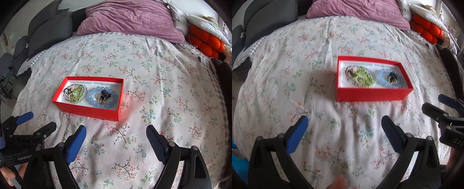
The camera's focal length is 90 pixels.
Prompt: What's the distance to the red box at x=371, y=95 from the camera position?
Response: 17.8 cm

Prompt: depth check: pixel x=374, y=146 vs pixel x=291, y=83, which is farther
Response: pixel x=291, y=83

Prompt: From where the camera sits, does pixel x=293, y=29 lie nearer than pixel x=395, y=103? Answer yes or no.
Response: no

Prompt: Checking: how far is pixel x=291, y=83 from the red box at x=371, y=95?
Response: 20.6 cm

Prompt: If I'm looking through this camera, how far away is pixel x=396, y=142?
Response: 6.6 cm

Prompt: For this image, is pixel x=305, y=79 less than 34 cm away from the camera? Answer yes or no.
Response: yes

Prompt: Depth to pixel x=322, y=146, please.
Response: 14.9 cm

